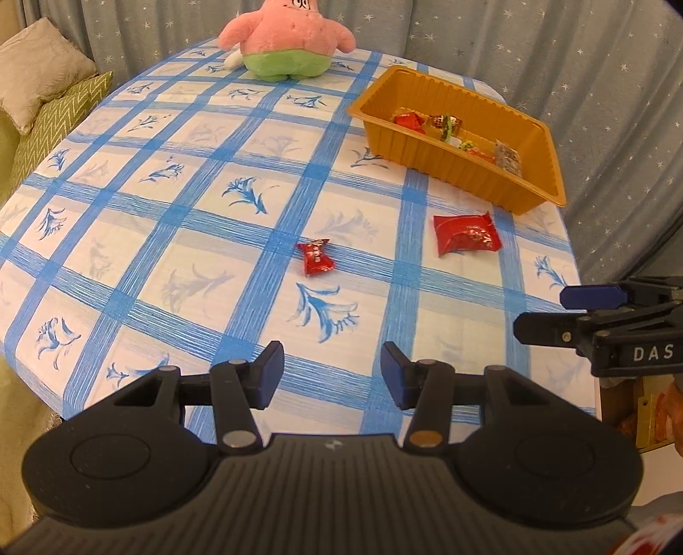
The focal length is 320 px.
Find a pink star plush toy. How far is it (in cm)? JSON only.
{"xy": [287, 41], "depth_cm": 41.1}
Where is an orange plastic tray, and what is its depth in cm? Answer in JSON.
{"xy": [525, 182], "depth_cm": 29.5}
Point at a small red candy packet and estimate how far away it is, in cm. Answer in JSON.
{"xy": [314, 257], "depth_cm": 26.7}
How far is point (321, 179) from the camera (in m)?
0.35
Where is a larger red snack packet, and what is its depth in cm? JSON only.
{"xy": [466, 234], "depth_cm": 28.8}
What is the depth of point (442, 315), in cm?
26.4
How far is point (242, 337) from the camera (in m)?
0.24
